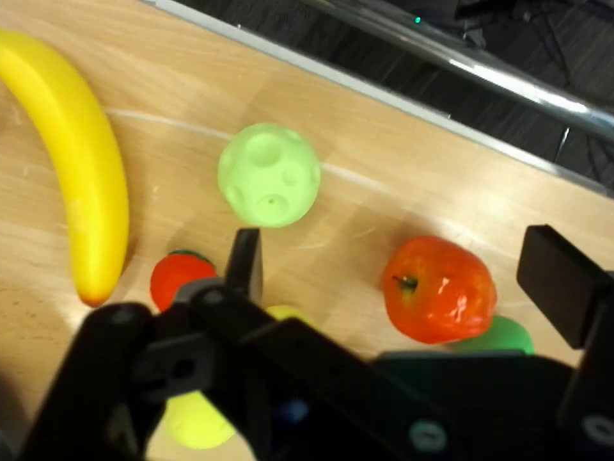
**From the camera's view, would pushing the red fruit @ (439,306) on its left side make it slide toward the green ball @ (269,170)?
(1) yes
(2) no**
(2) no

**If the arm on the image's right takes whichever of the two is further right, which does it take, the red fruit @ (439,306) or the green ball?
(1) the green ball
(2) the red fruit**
(2) the red fruit

